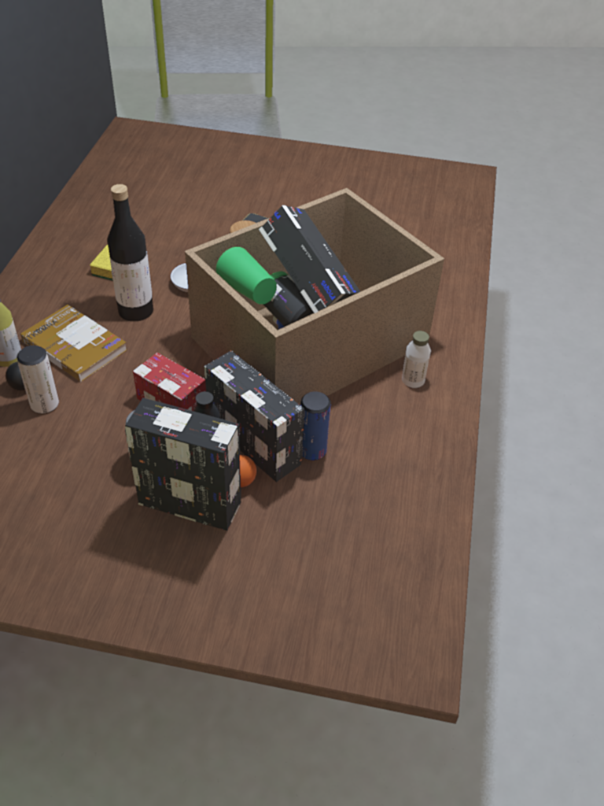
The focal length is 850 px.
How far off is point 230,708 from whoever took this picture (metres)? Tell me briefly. Along the camera's viewing axis, point 230,708 is 1.98 meters out.
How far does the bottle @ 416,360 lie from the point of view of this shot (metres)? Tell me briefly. In camera coordinates, the bottle @ 416,360 has a depth of 1.65 meters.
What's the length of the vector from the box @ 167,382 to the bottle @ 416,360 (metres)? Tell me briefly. The estimated distance from the bottle @ 416,360 to the box @ 167,382 is 0.48 meters.
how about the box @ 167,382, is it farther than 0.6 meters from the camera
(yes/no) yes
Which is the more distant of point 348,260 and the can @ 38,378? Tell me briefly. Of point 348,260 and the can @ 38,378, the more distant from the viewpoint is point 348,260.
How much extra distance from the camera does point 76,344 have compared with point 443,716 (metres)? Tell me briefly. Taking point 443,716 as the reference, point 76,344 is farther away by 0.48 meters.
